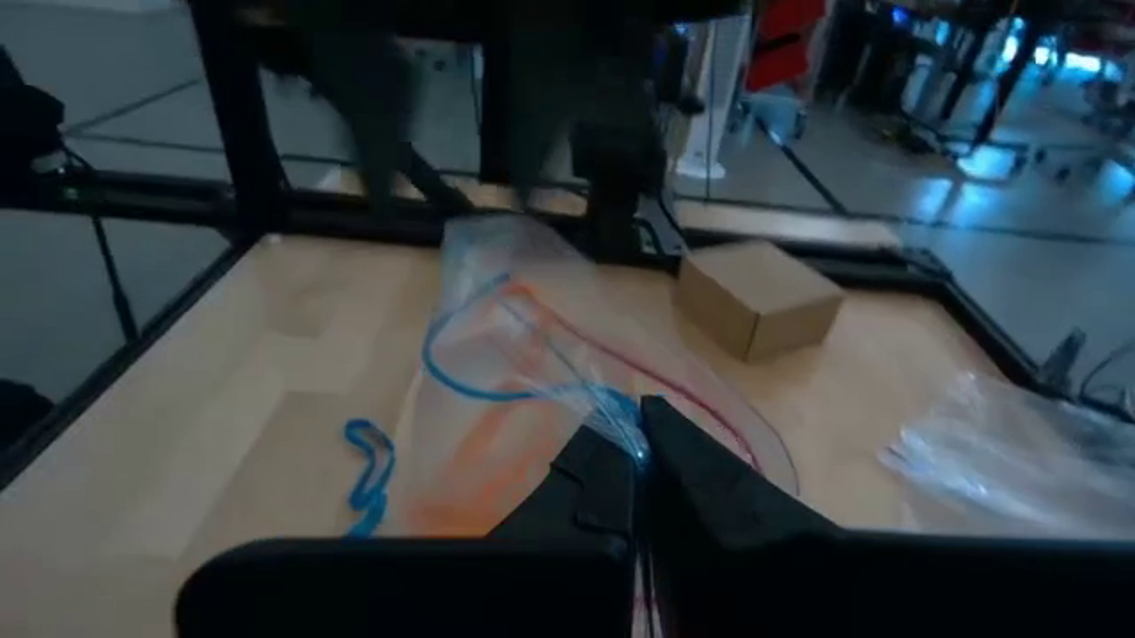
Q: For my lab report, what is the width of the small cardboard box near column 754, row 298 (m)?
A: Approximately 0.139 m.
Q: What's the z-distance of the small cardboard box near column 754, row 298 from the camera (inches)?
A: The small cardboard box near column 754, row 298 sits about 19.1 in away.
